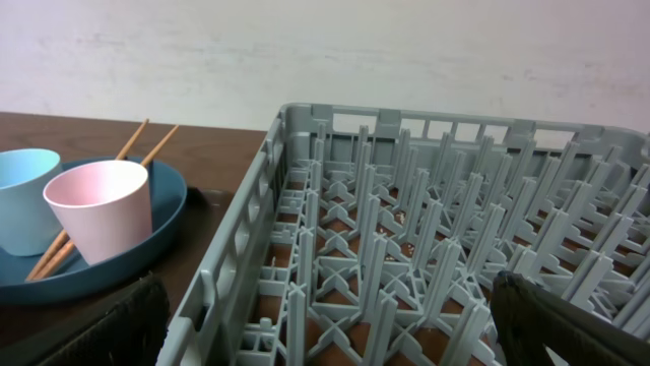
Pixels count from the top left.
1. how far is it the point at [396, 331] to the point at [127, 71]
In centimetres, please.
60.1 cm
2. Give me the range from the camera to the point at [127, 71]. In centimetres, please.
57.7 cm
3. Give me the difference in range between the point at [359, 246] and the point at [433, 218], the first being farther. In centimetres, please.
4.8 cm
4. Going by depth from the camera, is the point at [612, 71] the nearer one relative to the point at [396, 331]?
no
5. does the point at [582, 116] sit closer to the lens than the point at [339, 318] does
no
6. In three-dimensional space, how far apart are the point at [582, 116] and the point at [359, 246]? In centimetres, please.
50.9 cm
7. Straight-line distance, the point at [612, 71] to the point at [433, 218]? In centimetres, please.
49.4 cm
